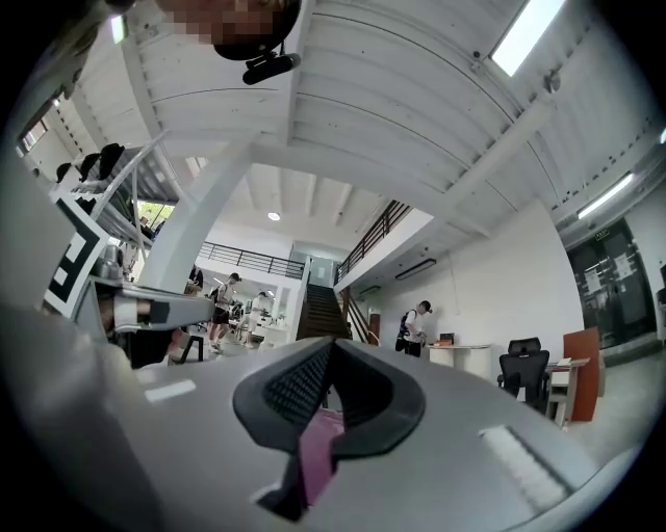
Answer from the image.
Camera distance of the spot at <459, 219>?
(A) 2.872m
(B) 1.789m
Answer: (B) 1.789m
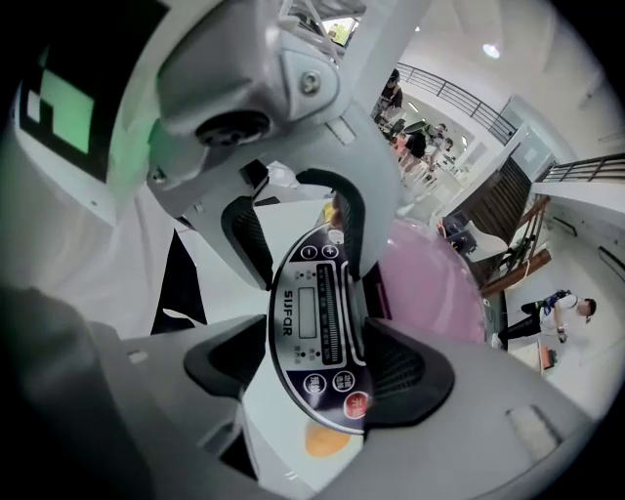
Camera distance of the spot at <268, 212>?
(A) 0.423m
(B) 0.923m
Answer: (A) 0.423m
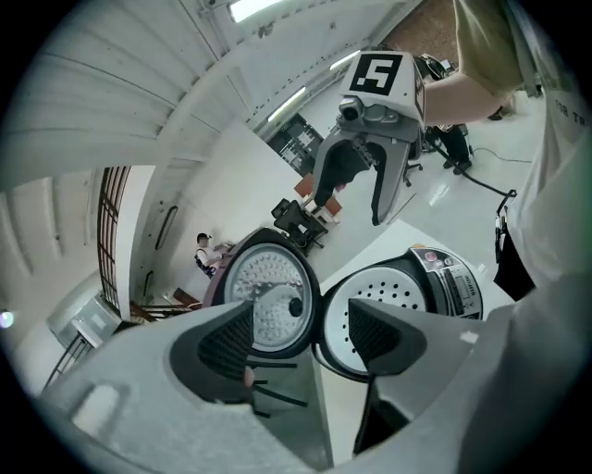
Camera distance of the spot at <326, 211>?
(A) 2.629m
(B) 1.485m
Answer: (A) 2.629m
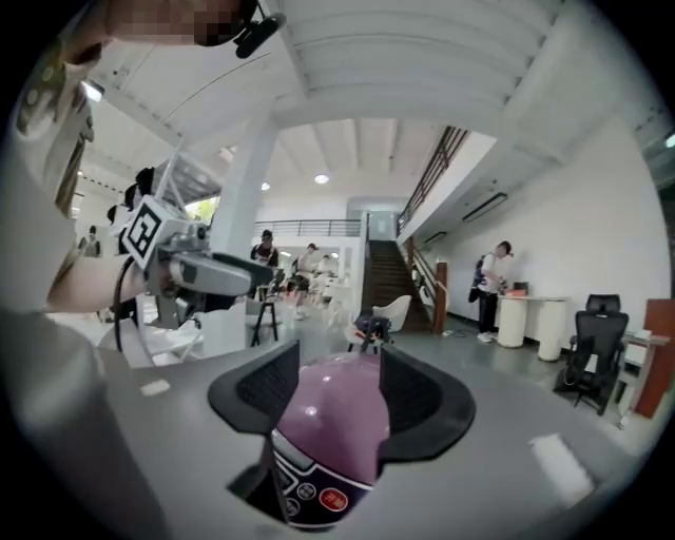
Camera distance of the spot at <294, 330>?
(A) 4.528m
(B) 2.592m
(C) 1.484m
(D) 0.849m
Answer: (B) 2.592m
